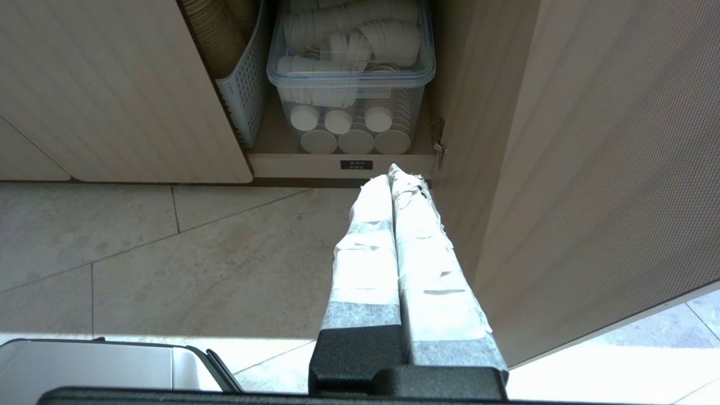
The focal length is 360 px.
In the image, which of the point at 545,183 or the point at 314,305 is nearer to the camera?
the point at 545,183

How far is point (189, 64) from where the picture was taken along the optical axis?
1.880ft

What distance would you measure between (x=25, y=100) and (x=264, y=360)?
63.9 centimetres

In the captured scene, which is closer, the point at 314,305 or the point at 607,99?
the point at 607,99

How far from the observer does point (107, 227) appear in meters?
0.849

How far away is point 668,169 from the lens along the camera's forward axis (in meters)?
0.214

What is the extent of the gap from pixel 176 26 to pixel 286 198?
45.2cm

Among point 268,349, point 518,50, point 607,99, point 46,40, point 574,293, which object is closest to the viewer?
point 607,99

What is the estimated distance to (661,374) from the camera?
0.679m

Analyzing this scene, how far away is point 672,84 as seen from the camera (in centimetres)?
20.8

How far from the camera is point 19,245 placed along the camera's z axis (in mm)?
825

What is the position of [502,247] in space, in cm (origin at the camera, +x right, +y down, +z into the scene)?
(18.0, 5.7, 46.4)

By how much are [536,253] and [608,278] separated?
0.104 m

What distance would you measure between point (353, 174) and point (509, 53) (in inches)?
18.88

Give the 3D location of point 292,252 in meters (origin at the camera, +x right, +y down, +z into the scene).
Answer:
(-0.156, 0.110, 0.811)

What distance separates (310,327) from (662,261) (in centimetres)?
61.2

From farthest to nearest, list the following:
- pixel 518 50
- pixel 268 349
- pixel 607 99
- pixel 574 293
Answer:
pixel 268 349
pixel 518 50
pixel 574 293
pixel 607 99

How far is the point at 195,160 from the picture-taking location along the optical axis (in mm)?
784

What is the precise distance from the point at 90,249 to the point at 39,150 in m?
0.234

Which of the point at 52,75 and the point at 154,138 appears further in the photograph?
the point at 154,138

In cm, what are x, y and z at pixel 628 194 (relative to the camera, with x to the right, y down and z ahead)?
(18.3, -0.6, 24.6)

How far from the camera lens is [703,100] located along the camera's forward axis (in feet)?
0.629

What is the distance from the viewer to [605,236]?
0.890ft
